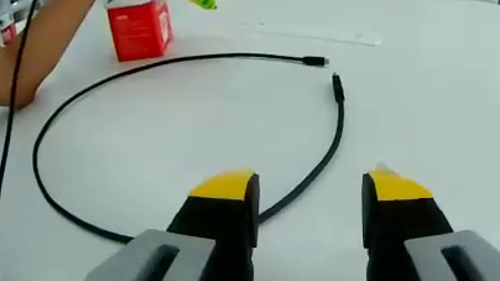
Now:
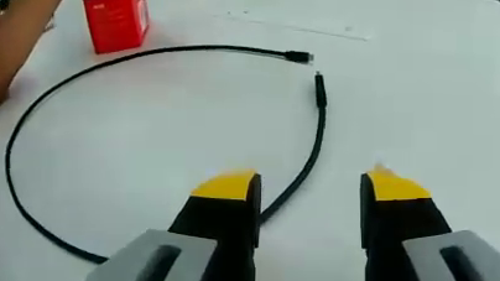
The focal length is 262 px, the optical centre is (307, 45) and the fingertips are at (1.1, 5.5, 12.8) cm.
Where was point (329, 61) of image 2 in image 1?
[344, 65]
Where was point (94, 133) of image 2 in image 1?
[118, 136]
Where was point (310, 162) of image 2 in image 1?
[323, 161]
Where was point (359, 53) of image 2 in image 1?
[370, 57]
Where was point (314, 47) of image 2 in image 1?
[329, 53]
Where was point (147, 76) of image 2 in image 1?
[170, 82]
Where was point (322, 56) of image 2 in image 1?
[336, 60]
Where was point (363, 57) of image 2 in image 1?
[373, 60]
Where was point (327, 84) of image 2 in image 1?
[343, 82]
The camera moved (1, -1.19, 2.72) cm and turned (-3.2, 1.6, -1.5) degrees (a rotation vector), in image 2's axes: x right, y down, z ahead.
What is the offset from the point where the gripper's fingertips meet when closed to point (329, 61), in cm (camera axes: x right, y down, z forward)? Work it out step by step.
In image 1: (344, 65)
Lens distortion: too large to triangulate
Depth ≈ 32.8 cm
Right of the camera = (x - centre x) × depth / focal length = (329 - 307) × 32.8 / 262 = 2.8 cm
Down from the camera = (y - centre y) × depth / focal length = (61 - 45) × 32.8 / 262 = 2.0 cm
From the fingertips = (right, down, depth) - fingertips = (2.8, 2.0, 32.8) - (1.1, 5.5, 12.8) = (1.7, -3.5, 20.0) cm
If I closed now, would that point be between the fingertips? no
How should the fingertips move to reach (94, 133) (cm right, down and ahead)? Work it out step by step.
In image 1: (118, 136)
Lens distortion: too large to triangulate
Depth ≈ 17.5 cm
Right of the camera ≈ -20.0 cm
Down from the camera ≈ 8.2 cm
From the fingertips = (right, down, depth) - fingertips = (-20.0, 8.2, 17.5) - (1.1, 5.5, 12.8) = (-21.1, 2.7, 4.7) cm
If I closed now, would that point be between the fingertips? no
